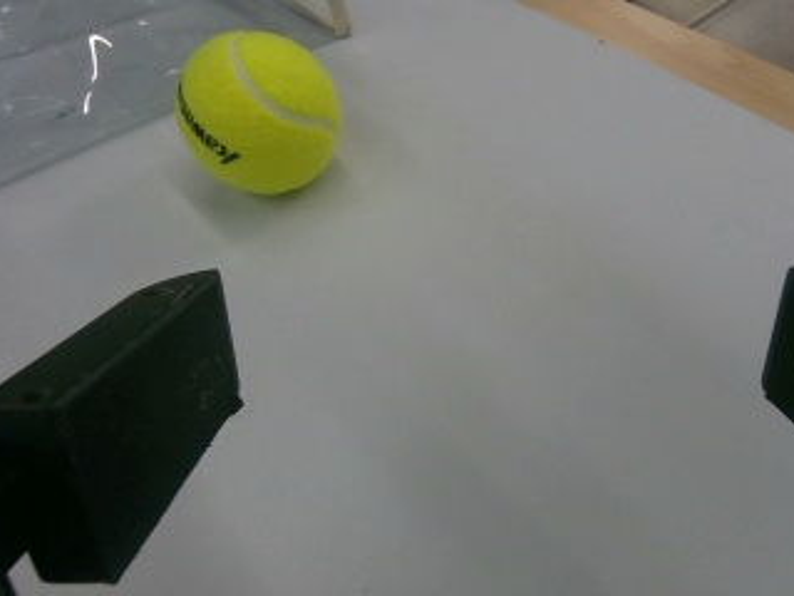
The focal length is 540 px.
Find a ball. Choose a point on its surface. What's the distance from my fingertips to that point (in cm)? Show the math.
Where the fingertips would meet: at (503, 329), depth ≈ 11.2 cm
Ball: at (259, 112), depth ≈ 20.5 cm
Ahead = object depth − fingertip depth = 20.5 − 11.2 = 9.3 cm
Right of the fingertips ≈ -8.5 cm
Down from the fingertips ≈ -7.7 cm
Distance = √(ahead² + right² + down²) = √(9.3² + (-8.5)² + (-7.7)²) = 14.8 cm
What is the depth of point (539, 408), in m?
0.192
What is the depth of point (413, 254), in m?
0.233
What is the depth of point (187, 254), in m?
0.229
